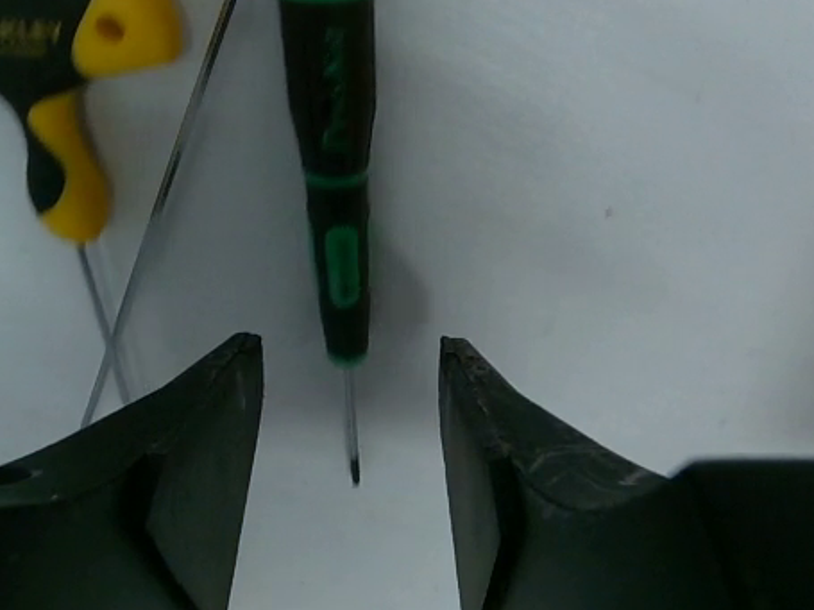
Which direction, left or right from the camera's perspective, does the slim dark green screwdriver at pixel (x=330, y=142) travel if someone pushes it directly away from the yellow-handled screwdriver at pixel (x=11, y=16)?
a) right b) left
a
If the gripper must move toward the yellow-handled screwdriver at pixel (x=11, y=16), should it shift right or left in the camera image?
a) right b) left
b
